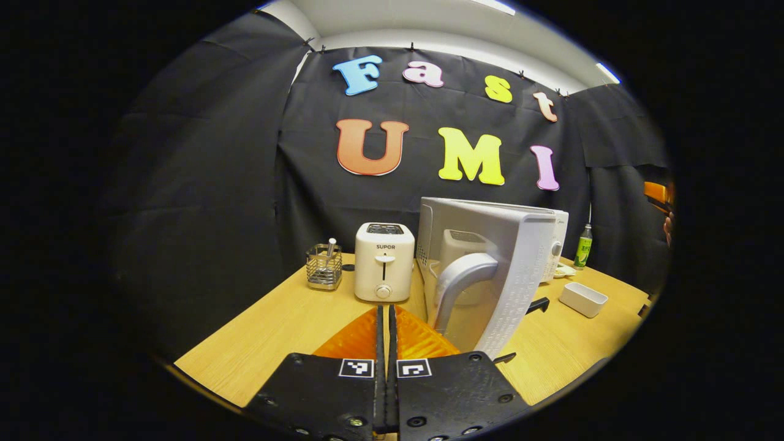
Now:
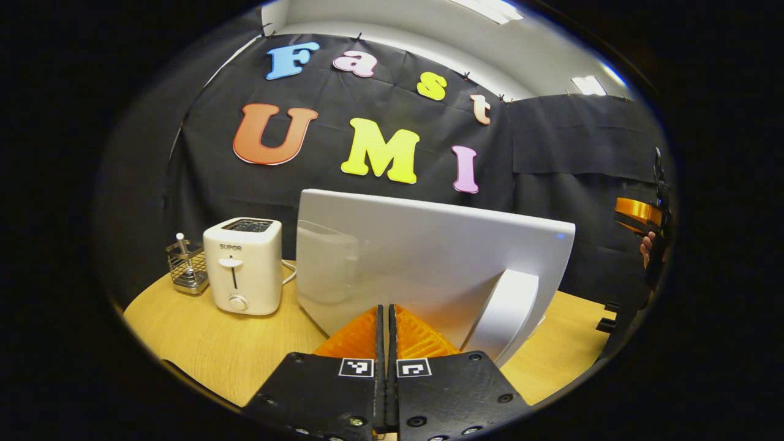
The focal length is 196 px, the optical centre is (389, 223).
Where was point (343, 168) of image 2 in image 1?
[440, 174]
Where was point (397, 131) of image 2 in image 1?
[480, 136]
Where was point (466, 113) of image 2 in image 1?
[535, 112]
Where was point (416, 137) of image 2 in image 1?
[498, 141]
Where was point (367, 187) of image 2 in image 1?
[463, 191]
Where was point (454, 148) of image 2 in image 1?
[533, 148]
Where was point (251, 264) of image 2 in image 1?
[400, 259]
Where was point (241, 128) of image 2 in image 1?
[341, 143]
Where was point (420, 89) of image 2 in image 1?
[489, 94]
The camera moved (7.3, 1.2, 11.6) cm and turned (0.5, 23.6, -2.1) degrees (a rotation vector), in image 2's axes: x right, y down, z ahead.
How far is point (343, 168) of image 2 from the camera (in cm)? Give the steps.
In image 1: (440, 174)
Lens distortion: too large to triangulate
Depth ≈ 70.4 cm
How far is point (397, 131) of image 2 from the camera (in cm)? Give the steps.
In image 1: (480, 136)
Lens distortion: too large to triangulate
Depth ≈ 77.9 cm
